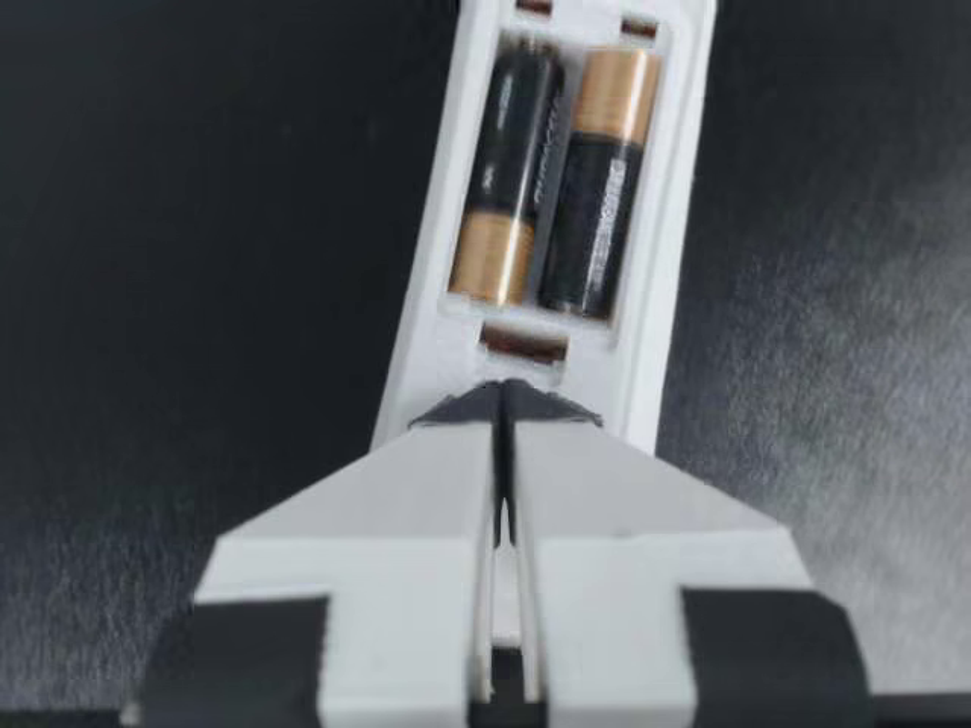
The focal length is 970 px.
From the image, estimate how long the battery at (x=490, y=269) really is.
I'd guess 5.2 cm.
How wide is the battery at (x=490, y=269), for grasping purposes?
I'd put it at 1.4 cm.
please estimate depth for the battery at (x=490, y=269)
It's roughly 19.1 cm from the lens.
